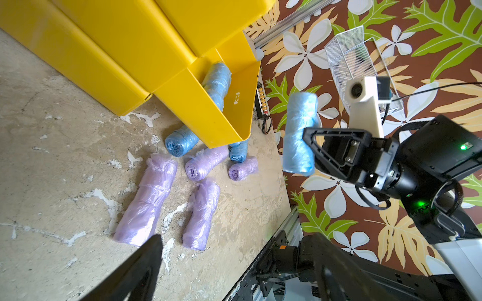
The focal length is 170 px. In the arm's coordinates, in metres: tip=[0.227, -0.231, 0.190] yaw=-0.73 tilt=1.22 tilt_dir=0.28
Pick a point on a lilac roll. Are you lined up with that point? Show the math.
Lilac roll: at (136, 228)
Going straight down, the gripper lands at: (105, 240)
Gap right in the picture ≈ 0.014 m
Gap up in the picture ≈ 0.011 m
Picture right, in the arm's axes = (cos(yaw), sin(yaw)) = (cos(-0.73), sin(-0.73)) = (0.745, -0.667)
Picture up, in the arm's axes = (-sin(yaw), cos(yaw)) = (0.667, 0.745)
Move = gap right · picture right + gap up · picture up = 0.014 · (0.745, -0.667) + 0.011 · (0.667, 0.745) = (0.018, -0.001) m
Goal = tip + move = (0.227, -0.231) + (0.018, -0.001) = (0.245, -0.232) m
Distance to move = √(0.018² + (-0.001)²) = 0.018 m
Lined up (within 0.02 m)? 0.018 < 0.02, so yes
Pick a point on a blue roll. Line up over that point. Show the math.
Blue roll: at (298, 156)
Going straight down, the gripper lands at: (105, 240)
Gap right in the picture ≈ 0.123 m
Gap up in the picture ≈ 0.092 m
Picture right, in the arm's axes = (cos(yaw), sin(yaw)) = (cos(-0.73), sin(-0.73)) = (0.745, -0.667)
Picture up, in the arm's axes = (-sin(yaw), cos(yaw)) = (0.667, 0.745)
Move = gap right · picture right + gap up · picture up = 0.123 · (0.745, -0.667) + 0.092 · (0.667, 0.745) = (0.153, -0.014) m
Goal = tip + move = (0.227, -0.231) + (0.153, -0.014) = (0.380, -0.245) m
Distance to move = √(0.153² + (-0.014)²) = 0.154 m
Lined up to begin with (within 0.02 m)? 0.154 ≥ 0.02, so no
